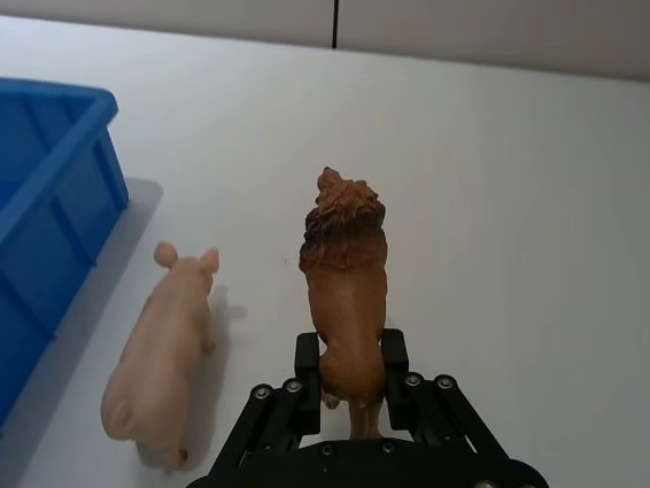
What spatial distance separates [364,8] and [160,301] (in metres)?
0.362

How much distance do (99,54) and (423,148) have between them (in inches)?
12.52

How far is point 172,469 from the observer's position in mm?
185

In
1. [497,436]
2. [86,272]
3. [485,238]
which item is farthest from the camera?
[485,238]

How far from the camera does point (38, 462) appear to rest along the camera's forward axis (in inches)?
7.36

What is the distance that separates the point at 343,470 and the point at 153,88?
0.372m

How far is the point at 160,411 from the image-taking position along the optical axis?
0.161m

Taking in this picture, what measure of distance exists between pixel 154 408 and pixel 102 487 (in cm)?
5.3

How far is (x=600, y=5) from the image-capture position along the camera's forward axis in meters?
0.395

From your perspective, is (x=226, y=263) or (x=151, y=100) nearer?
(x=226, y=263)

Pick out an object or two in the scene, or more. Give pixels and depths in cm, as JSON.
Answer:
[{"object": "box", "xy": [41, 100], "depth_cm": 25.1}, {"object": "worktop", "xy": [523, 209], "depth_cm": 30.1}, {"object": "pink doll", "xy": [162, 354], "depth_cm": 17.1}, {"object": "brown doll", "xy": [343, 262], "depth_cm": 16.3}]

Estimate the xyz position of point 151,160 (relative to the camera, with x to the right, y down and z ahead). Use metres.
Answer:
(-0.124, -0.060, 0.325)

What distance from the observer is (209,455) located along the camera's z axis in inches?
7.51

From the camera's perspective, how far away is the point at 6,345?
19.1 centimetres

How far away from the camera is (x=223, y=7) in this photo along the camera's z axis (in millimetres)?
445

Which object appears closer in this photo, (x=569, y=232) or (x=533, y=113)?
(x=569, y=232)

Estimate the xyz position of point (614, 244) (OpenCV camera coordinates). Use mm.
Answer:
(186, 0, 282)

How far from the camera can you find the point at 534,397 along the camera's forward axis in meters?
0.212
